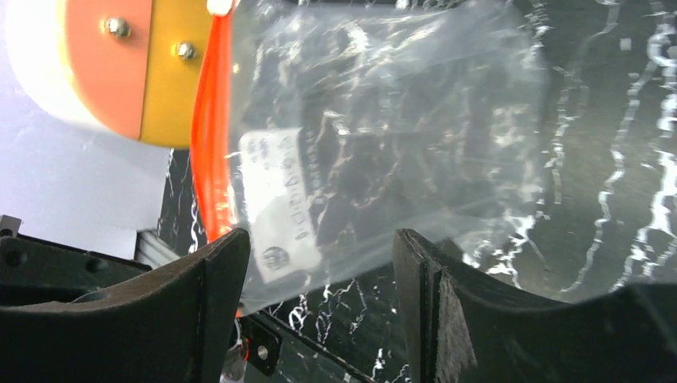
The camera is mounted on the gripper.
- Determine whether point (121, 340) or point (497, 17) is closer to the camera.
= point (121, 340)
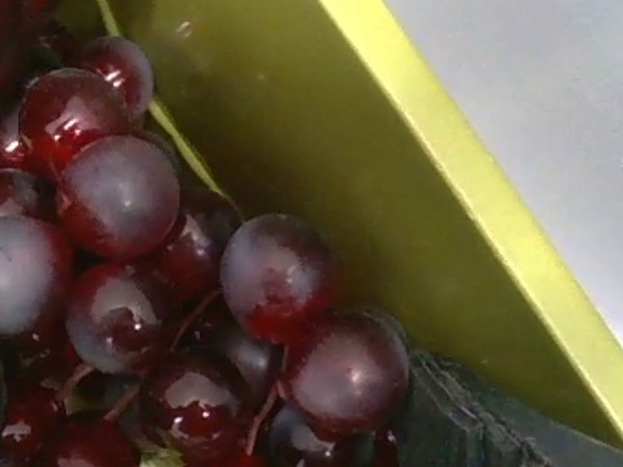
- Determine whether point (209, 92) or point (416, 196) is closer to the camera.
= point (416, 196)
